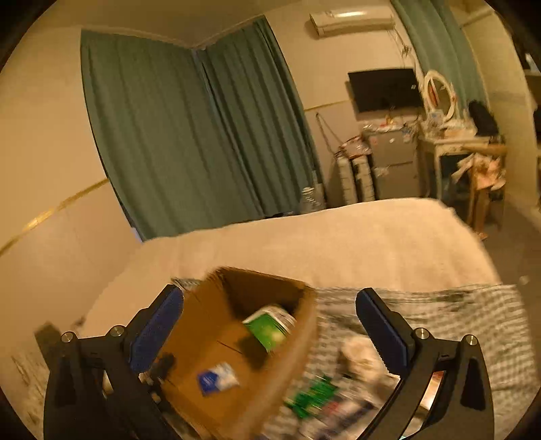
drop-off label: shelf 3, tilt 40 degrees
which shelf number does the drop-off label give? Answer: the label says shelf 3.
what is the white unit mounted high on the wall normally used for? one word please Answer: cooling
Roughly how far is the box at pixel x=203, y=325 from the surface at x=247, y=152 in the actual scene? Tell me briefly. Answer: Estimated: 7.7 feet.
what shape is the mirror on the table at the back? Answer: the mirror is oval.
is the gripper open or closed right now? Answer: the gripper is open.
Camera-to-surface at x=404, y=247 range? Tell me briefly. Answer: Roughly 1.4 feet.
